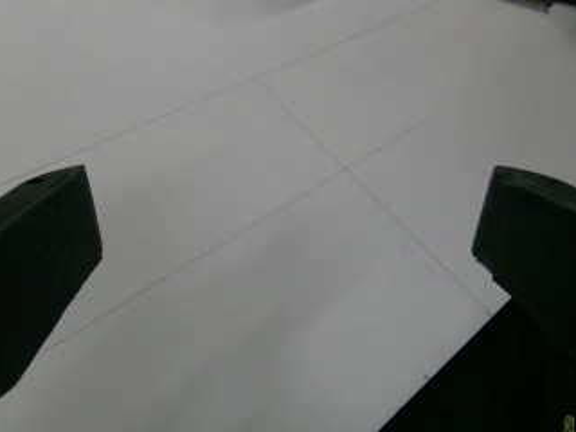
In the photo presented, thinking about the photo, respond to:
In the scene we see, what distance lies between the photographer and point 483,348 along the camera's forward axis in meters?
0.192

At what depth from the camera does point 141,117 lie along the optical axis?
0.764ft

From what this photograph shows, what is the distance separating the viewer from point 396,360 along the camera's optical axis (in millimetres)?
181

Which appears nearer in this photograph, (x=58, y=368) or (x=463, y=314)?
(x=58, y=368)

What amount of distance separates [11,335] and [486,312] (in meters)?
0.204

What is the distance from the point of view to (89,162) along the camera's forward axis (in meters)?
0.210

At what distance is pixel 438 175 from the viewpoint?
245 millimetres

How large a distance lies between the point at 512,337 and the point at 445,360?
3.8cm

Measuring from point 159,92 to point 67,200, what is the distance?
0.621ft

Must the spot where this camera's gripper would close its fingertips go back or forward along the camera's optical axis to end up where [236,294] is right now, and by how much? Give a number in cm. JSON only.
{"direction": "forward", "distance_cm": 7.7}

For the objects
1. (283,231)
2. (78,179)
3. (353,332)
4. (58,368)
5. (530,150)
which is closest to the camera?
(78,179)

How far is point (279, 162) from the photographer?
0.757ft

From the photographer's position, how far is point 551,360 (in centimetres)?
19.2

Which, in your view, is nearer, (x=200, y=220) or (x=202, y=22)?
(x=200, y=220)

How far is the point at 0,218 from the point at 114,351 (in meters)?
0.118

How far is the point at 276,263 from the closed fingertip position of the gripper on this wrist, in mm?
94

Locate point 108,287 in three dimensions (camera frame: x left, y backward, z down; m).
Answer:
(0.084, -0.176, 0.033)

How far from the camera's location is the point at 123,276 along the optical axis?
0.180 metres

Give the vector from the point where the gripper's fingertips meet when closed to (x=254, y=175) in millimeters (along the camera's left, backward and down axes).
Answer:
(16, -115, -19)

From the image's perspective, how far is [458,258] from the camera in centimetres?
21.6

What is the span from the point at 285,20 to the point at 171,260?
0.715ft

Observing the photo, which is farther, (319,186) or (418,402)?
(319,186)

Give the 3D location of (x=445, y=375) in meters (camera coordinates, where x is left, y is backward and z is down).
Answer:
(-0.071, -0.182, 0.072)

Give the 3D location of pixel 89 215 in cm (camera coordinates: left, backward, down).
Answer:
(4.5, -8.4, 0.0)

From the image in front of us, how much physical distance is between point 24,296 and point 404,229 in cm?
19.0

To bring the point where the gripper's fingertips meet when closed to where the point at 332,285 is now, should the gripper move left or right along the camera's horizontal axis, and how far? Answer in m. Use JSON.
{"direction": "right", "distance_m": 0.025}

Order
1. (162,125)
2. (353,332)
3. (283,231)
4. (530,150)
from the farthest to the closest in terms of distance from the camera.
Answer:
(530,150), (162,125), (283,231), (353,332)
